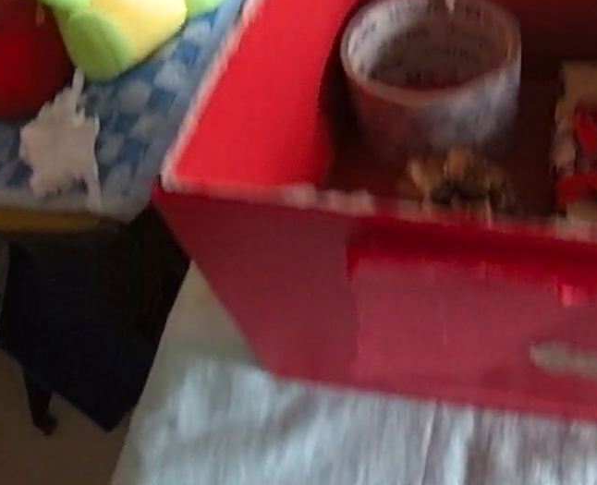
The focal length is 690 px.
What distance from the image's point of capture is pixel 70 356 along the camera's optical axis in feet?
3.091

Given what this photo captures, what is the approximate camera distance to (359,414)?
0.908ft

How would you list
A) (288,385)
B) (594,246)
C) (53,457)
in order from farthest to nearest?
1. (53,457)
2. (288,385)
3. (594,246)

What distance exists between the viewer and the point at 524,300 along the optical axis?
0.179 meters

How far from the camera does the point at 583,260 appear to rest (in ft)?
0.508

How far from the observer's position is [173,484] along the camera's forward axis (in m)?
0.279

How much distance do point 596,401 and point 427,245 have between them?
10.8cm

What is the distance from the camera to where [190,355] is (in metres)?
0.313

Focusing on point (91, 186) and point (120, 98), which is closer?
point (91, 186)

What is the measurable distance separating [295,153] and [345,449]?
123 mm

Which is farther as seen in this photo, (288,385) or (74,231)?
(74,231)

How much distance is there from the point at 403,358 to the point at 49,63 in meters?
0.339

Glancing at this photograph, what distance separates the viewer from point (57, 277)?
0.882 m

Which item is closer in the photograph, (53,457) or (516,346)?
(516,346)

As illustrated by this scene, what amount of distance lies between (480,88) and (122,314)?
745 millimetres

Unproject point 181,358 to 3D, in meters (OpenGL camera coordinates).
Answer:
(-0.055, -0.053, -0.313)

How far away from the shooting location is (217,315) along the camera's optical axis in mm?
322

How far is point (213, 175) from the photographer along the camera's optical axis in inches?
8.55

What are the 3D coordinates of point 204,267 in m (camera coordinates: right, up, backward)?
(-0.030, -0.008, -0.221)

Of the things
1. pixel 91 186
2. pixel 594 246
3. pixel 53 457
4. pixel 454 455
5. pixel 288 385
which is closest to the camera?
pixel 594 246

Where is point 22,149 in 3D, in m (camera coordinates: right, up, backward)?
(-0.181, 0.064, -0.425)

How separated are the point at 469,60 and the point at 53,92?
281 millimetres

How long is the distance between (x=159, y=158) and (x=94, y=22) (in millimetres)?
96
